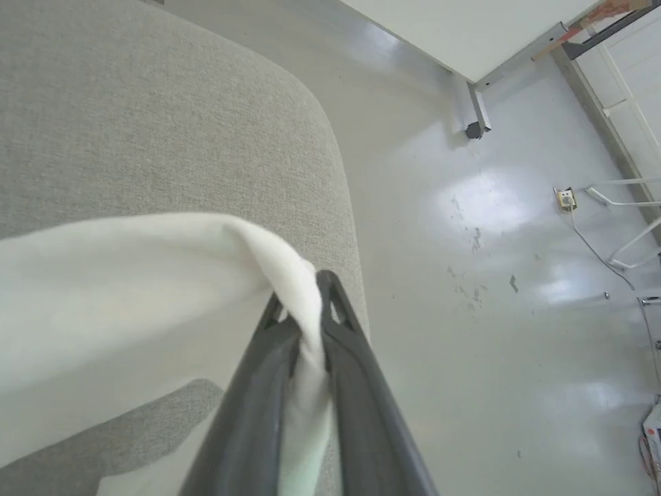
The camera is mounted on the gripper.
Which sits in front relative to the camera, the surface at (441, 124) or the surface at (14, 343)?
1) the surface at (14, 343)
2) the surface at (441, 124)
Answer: 1
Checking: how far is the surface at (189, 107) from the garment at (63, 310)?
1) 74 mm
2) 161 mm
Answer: 2
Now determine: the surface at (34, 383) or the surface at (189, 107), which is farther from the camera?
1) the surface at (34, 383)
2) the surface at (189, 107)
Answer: 2
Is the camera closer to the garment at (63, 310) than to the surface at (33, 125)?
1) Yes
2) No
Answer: 1
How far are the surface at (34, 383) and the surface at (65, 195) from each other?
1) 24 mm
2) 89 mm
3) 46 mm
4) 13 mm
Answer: 2
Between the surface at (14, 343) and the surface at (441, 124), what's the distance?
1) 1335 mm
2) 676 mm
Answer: 1
